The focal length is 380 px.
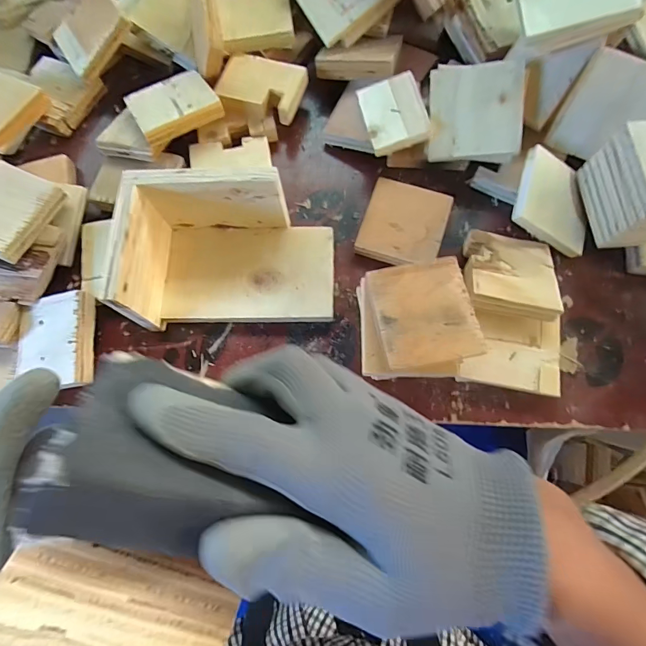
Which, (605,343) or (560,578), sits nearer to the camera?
(560,578)

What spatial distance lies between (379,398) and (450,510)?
2.43 inches

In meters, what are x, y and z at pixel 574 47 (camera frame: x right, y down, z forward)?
(0.245, -0.269, 0.370)

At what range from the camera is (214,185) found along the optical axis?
342mm

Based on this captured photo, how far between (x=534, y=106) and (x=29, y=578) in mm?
521

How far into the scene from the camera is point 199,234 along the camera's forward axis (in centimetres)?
41.3

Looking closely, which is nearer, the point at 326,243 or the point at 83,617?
the point at 83,617

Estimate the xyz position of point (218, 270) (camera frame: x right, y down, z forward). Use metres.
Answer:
(-0.109, -0.055, 0.396)

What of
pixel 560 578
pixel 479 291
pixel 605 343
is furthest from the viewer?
pixel 605 343

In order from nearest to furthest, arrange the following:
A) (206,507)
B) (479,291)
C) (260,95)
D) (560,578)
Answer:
(206,507) < (560,578) < (479,291) < (260,95)

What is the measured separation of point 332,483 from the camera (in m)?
0.14

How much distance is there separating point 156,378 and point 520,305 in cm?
30.8

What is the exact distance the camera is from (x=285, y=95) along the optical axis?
16.68 inches

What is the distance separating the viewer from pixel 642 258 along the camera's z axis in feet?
1.25

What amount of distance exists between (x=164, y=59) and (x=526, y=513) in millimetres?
606

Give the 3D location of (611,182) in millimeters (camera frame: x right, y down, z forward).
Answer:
(274, -133, 361)

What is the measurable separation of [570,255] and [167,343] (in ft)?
1.42

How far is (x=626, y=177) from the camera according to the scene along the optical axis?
34.1cm

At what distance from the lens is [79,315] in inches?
14.38

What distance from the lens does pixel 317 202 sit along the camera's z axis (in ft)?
1.43

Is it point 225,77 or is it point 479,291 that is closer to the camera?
point 479,291

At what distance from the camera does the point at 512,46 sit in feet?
1.30

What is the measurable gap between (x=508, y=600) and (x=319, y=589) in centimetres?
7.0
